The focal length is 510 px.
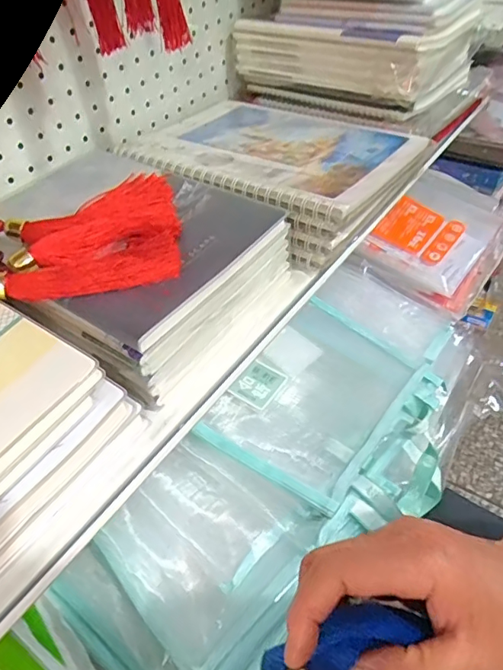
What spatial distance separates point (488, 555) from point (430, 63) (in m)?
0.528

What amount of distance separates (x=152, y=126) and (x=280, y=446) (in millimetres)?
417

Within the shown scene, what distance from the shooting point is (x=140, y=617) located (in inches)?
18.02

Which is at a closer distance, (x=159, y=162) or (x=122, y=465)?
(x=122, y=465)

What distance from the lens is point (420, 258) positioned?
0.802m

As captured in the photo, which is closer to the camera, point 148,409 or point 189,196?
point 148,409

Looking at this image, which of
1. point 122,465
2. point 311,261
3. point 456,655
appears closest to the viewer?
point 456,655

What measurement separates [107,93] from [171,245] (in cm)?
28.0

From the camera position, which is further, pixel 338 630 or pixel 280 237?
pixel 280 237

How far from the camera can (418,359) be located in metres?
0.610

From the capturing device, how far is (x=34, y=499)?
30.8 centimetres

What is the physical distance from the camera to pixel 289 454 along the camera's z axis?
1.695ft

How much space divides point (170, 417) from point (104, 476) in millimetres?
63

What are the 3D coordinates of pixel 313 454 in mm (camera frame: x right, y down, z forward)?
(64, 123, 518)

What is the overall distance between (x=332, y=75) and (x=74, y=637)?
0.661 meters

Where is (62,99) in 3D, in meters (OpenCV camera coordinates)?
(-0.196, -0.245, 0.525)

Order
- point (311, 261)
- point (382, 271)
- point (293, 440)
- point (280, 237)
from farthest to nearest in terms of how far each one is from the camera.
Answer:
point (382, 271) → point (293, 440) → point (311, 261) → point (280, 237)

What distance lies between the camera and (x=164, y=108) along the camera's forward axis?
636 mm

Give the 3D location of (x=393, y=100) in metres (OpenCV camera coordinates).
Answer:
(0.163, -0.270, 0.580)

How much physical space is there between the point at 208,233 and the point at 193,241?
0.016m

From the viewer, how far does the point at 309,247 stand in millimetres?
477

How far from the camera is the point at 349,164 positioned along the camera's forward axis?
51.6 centimetres

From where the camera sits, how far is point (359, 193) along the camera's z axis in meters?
0.463
